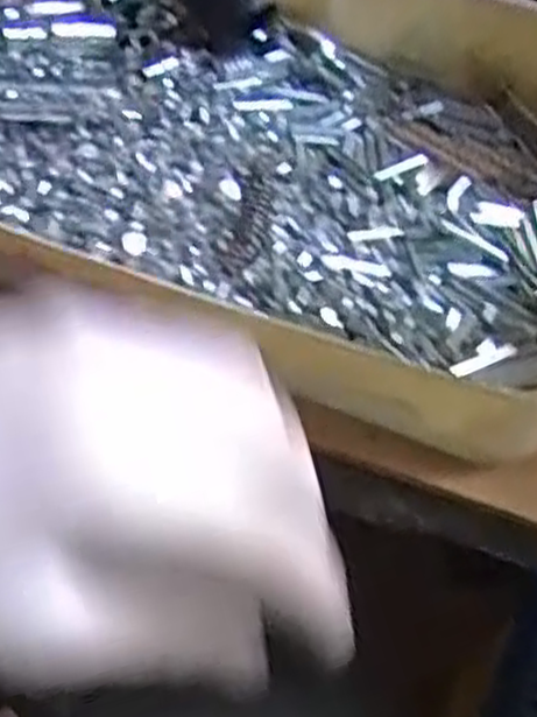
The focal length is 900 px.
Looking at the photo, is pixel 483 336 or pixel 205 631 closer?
pixel 205 631

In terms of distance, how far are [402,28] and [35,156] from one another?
18.9cm

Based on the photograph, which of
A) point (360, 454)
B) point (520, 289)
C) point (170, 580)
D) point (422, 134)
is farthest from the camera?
point (422, 134)

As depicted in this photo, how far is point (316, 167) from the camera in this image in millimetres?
394

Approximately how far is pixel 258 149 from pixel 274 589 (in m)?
0.229

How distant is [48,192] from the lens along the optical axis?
13.28 inches

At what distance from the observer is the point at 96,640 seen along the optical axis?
0.200 m

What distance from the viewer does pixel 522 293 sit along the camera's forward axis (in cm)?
34.6

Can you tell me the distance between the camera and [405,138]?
1.359 feet

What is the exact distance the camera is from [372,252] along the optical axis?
35.4 cm

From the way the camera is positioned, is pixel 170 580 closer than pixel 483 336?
Yes

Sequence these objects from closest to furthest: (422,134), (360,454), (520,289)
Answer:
(360,454) < (520,289) < (422,134)

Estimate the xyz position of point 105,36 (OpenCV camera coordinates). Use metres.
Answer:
(-0.077, -0.151, 0.429)

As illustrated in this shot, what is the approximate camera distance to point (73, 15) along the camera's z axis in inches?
17.04

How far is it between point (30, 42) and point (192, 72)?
7.5 centimetres

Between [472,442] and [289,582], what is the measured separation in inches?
4.27

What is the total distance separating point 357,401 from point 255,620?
107 mm

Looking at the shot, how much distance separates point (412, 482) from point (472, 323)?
0.200ft

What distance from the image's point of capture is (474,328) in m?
0.324

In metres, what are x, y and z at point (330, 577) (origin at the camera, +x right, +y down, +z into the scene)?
(0.015, 0.053, 0.218)

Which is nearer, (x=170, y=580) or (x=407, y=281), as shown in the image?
(x=170, y=580)

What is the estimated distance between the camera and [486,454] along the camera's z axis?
0.301 metres

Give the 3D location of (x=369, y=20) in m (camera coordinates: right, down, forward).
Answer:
(0.047, -0.158, 0.437)
